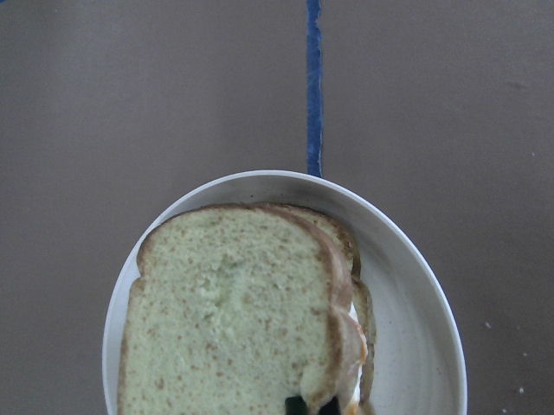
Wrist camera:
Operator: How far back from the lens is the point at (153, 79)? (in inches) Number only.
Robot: 11.8
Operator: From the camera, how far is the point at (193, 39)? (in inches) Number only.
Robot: 11.4
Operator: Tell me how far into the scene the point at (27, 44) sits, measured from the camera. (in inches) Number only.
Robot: 14.2
